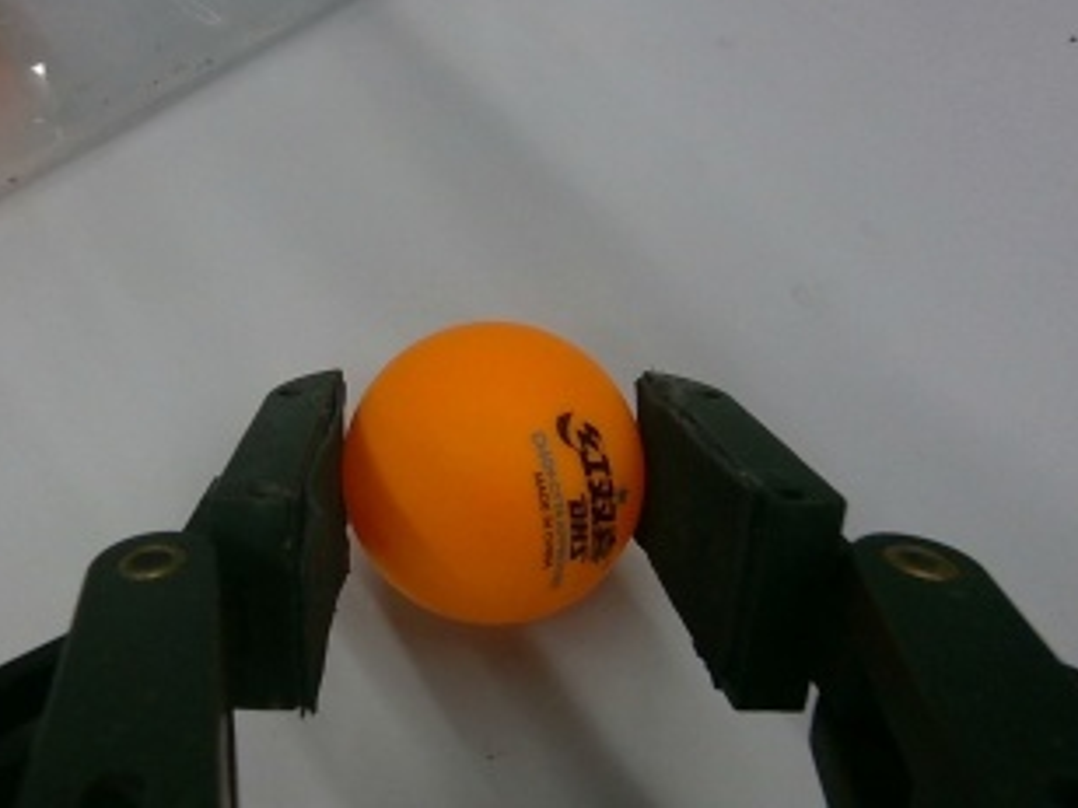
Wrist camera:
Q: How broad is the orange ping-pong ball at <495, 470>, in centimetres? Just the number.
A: 3.3
